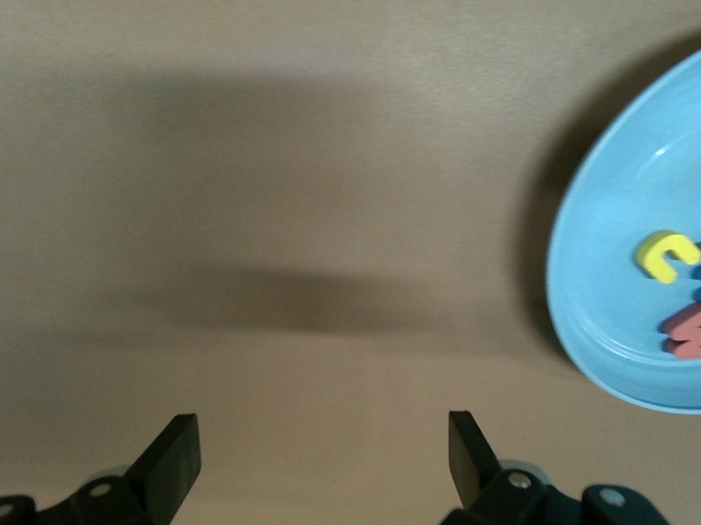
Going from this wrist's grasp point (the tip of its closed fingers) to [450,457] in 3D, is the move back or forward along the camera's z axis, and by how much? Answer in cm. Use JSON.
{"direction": "back", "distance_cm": 1.9}

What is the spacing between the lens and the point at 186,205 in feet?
0.691

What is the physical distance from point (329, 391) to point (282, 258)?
89mm

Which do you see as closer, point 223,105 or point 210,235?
point 223,105

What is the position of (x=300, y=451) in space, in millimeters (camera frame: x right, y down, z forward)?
(-34, 121, 273)

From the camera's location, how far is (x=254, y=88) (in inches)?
7.50

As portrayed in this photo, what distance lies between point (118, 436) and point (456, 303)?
22.6 centimetres

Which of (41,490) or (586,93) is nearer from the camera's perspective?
(586,93)

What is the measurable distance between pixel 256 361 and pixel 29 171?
150 millimetres

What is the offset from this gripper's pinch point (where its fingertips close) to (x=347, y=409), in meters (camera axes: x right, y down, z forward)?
(0.008, 0.030, 0.096)

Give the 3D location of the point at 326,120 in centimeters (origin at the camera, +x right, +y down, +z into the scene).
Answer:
(-1.2, -6.7, 19.6)

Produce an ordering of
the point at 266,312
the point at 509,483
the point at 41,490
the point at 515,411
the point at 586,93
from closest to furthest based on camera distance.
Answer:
the point at 509,483, the point at 586,93, the point at 266,312, the point at 515,411, the point at 41,490

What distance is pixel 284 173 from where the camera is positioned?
0.205 meters

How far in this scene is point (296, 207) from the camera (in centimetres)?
21.1

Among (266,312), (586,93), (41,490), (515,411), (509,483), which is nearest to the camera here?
(509,483)

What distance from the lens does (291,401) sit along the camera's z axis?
0.844 ft

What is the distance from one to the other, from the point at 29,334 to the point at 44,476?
0.112 meters

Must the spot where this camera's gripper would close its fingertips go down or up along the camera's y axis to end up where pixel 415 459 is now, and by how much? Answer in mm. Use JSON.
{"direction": "down", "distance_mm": 69}

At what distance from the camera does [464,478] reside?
12.7 centimetres

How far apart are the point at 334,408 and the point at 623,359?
0.169 m

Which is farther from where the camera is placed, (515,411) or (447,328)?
(515,411)

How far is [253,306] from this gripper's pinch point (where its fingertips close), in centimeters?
8.9

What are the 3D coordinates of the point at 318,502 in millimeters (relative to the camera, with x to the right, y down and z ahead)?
(-24, 165, 291)

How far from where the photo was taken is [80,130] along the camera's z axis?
196mm

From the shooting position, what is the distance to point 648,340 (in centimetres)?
23.7

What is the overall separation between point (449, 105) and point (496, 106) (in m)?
0.022

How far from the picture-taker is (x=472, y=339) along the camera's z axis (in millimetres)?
242
